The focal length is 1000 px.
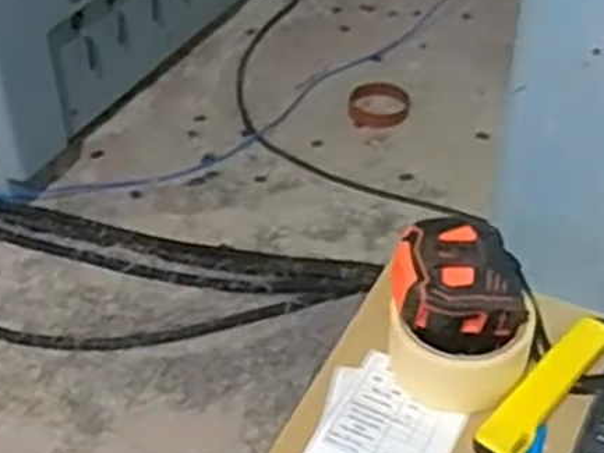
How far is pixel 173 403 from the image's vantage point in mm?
2003

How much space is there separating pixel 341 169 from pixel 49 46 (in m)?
0.779

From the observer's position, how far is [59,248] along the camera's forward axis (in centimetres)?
232.0

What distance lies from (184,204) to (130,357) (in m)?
0.512

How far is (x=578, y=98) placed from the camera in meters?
0.614

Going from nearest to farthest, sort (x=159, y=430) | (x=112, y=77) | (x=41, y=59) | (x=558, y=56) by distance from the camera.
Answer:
(x=558, y=56) < (x=159, y=430) < (x=41, y=59) < (x=112, y=77)

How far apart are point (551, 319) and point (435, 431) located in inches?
5.20

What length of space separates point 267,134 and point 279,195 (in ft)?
0.829

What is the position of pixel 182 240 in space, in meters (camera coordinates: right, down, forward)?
(-0.286, 0.034, 2.388)

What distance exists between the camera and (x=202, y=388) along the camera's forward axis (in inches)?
80.25

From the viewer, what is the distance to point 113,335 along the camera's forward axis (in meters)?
2.123

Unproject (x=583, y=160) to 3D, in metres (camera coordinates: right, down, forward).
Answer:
(0.179, -0.041, 0.635)

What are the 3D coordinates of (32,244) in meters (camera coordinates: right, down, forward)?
(-0.636, 0.044, 2.367)

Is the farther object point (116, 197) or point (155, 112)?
point (155, 112)

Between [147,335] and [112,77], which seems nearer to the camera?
[147,335]

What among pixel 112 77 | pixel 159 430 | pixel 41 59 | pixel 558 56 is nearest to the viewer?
pixel 558 56

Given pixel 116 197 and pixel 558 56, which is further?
pixel 116 197

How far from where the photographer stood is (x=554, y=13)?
1.961 ft

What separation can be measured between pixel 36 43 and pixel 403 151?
0.944 m

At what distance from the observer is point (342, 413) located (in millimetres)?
629

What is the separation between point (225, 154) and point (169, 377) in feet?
2.516

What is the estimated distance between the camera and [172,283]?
7.272 ft

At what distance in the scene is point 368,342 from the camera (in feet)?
2.227
